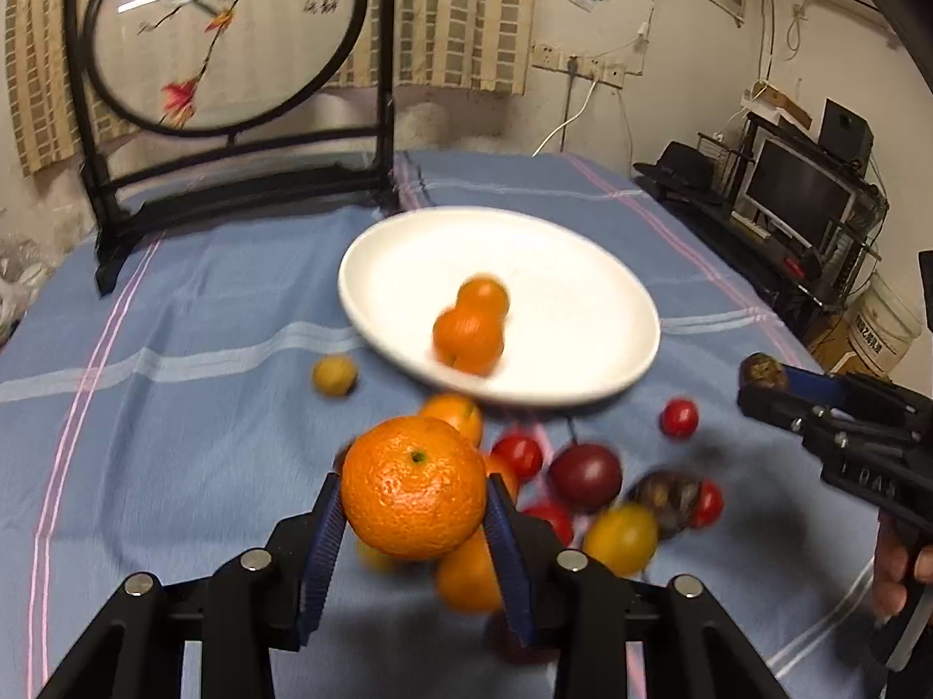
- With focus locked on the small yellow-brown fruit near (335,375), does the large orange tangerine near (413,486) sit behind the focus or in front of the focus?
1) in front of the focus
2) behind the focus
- 1) in front of the focus
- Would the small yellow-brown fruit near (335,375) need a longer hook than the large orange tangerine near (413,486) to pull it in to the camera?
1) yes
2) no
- 1) yes
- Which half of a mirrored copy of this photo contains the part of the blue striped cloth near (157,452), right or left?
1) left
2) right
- 2) right
